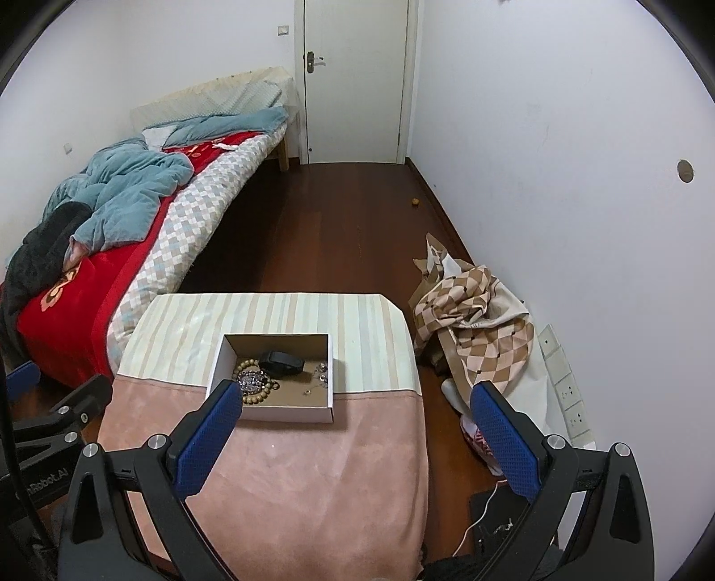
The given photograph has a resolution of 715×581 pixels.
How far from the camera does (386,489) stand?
12.84 inches

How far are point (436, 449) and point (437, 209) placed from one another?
4.639ft

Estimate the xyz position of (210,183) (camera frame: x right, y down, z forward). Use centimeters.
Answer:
(-57.6, -48.1, 91.2)

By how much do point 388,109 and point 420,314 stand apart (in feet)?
6.388

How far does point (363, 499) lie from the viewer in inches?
12.40

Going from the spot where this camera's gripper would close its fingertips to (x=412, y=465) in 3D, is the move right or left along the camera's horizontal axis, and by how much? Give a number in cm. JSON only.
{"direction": "right", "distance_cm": 8.4}

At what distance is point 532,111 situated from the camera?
0.598 metres

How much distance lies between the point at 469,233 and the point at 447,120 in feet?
2.346

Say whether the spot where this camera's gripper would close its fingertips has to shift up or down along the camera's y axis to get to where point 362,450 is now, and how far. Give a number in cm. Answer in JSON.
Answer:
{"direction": "down", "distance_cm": 18.0}

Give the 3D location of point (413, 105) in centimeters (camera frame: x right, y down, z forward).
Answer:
(48.4, -165.0, 182.6)

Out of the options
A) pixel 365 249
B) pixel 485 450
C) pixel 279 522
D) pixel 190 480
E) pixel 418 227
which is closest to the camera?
pixel 190 480

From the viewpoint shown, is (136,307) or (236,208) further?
(236,208)

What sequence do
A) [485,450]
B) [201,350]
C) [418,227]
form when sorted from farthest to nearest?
[418,227] → [485,450] → [201,350]

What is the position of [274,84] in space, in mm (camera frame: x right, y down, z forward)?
(-608, -1661, 1527)

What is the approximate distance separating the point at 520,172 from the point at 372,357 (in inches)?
32.83

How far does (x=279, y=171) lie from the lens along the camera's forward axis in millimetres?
2116

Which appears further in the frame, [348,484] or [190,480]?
[348,484]

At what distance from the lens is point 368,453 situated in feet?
1.190

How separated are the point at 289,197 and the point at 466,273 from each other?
1404 millimetres

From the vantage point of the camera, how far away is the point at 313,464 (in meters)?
0.349

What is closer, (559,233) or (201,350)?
(201,350)

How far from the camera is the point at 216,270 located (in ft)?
4.151

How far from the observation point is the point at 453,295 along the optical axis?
78.6 centimetres

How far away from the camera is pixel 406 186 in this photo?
193.7 cm

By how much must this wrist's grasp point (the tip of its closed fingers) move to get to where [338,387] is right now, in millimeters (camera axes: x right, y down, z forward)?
(-29, 100, 305)

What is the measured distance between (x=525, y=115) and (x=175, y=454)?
110.4cm

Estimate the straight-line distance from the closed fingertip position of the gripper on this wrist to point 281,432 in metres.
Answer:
0.318
